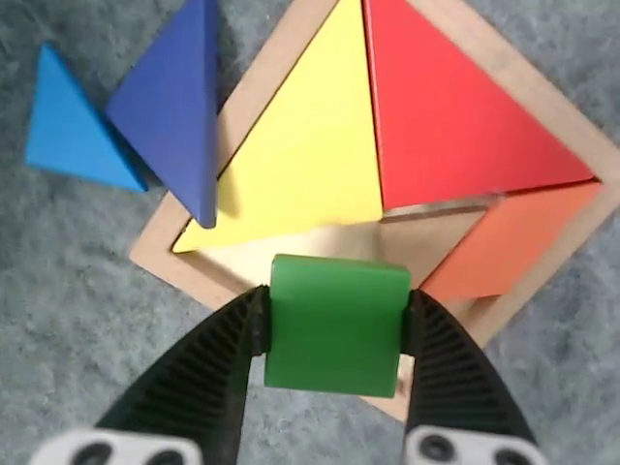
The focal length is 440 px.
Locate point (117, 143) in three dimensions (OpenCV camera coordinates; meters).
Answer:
(-0.060, -0.027, 0.142)

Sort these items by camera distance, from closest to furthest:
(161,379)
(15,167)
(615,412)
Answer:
(161,379) < (15,167) < (615,412)

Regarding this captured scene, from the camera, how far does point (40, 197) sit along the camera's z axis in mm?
147

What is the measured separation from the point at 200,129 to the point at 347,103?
4.6 centimetres

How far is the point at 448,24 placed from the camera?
0.132 m

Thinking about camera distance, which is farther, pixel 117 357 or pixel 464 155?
pixel 117 357

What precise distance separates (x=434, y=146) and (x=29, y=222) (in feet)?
0.452

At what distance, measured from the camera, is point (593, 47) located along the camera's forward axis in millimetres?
142

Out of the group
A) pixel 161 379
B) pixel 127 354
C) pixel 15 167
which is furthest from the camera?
pixel 127 354

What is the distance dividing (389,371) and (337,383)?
0.016 metres

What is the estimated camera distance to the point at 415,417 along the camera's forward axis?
0.270 ft

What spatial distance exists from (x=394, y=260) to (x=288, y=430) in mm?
88

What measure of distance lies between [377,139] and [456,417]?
8.7 cm

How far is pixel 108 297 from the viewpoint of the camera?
0.162 m

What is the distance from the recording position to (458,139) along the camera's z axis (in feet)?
0.469

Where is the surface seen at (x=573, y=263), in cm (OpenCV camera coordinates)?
(10.2, 1.3, 16.7)

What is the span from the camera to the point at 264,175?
0.143m

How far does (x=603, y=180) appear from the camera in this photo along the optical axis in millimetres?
150

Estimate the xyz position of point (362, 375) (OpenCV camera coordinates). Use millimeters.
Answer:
(16, 42, 125)

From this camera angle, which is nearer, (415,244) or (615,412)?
(415,244)

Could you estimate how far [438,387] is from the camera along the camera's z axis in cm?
8.9

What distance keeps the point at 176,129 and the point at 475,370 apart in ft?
0.334

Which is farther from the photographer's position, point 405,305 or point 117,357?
point 117,357
